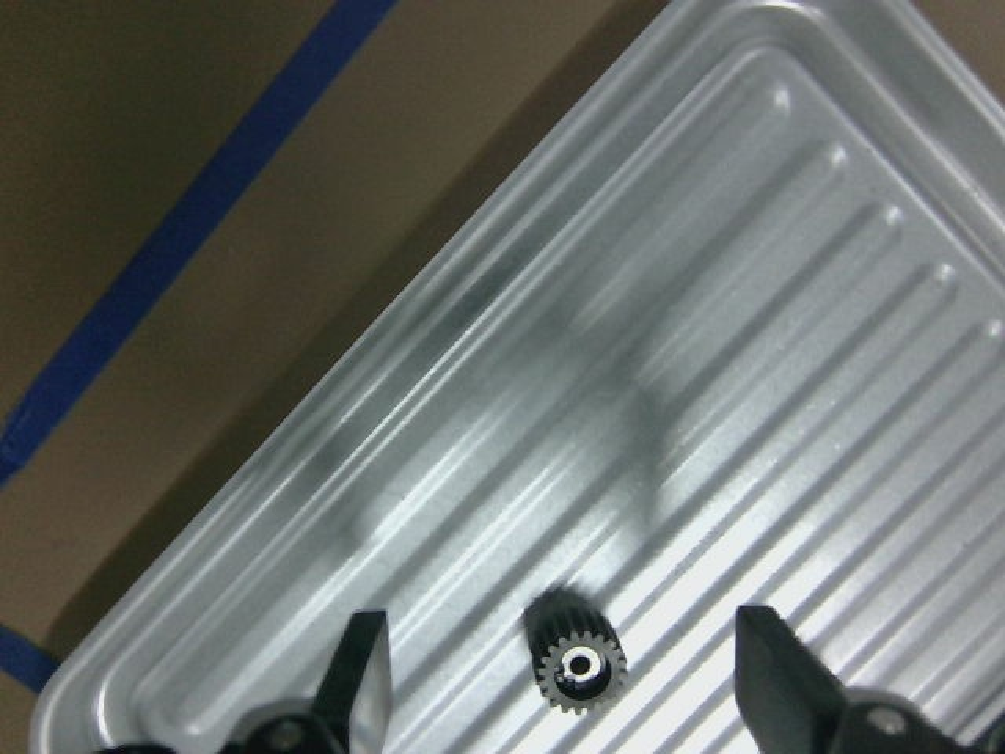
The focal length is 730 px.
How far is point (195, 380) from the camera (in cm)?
16.5
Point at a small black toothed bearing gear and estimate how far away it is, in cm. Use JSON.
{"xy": [581, 663], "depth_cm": 17.3}
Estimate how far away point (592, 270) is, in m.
0.165
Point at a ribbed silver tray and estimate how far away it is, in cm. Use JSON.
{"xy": [688, 384], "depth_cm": 16.9}
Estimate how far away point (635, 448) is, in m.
0.170
